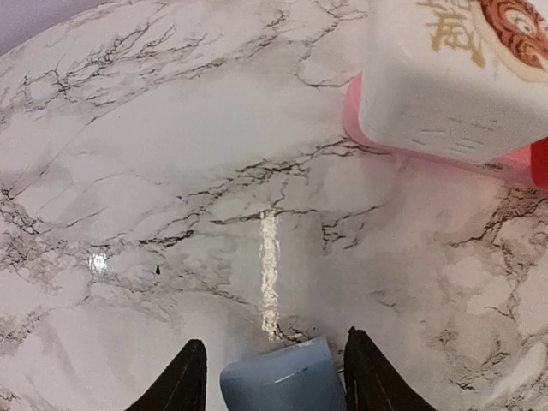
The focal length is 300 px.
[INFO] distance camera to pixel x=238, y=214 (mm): 135
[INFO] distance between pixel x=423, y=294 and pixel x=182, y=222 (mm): 116
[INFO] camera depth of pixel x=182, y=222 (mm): 138
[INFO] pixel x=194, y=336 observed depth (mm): 123
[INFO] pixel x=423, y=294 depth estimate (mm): 114
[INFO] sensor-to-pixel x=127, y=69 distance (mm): 174
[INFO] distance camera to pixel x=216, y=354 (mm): 119
